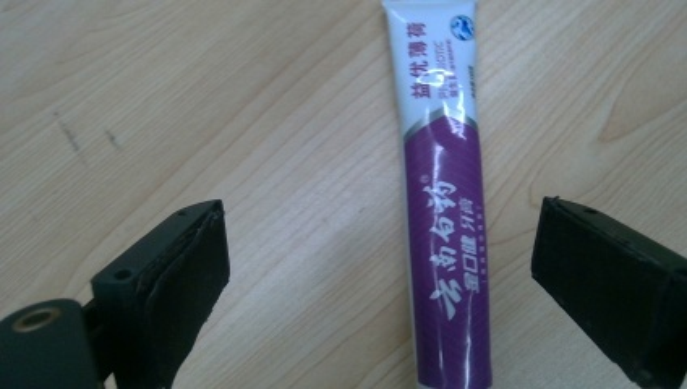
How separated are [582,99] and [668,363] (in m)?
0.132

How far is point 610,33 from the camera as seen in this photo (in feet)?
0.531

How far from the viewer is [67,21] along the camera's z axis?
0.210 meters

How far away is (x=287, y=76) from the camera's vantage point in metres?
0.184

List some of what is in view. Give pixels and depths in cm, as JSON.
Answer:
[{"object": "tube", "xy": [444, 226], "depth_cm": 14.2}]

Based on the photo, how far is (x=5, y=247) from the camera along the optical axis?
199mm

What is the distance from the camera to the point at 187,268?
73 millimetres

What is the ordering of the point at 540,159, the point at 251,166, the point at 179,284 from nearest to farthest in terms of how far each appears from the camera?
the point at 179,284
the point at 540,159
the point at 251,166

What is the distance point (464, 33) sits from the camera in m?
0.161

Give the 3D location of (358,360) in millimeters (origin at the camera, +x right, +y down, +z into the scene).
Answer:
(7, 77, 162)

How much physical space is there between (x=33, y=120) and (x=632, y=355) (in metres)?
0.286

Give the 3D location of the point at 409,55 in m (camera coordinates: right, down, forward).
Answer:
(0.029, -0.063, 0.158)

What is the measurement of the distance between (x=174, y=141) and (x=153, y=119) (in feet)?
0.063

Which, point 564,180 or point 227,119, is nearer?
point 564,180

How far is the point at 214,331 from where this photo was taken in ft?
0.572

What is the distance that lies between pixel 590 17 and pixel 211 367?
24.8 cm

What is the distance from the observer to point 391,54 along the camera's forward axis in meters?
0.166

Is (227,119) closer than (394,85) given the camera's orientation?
No
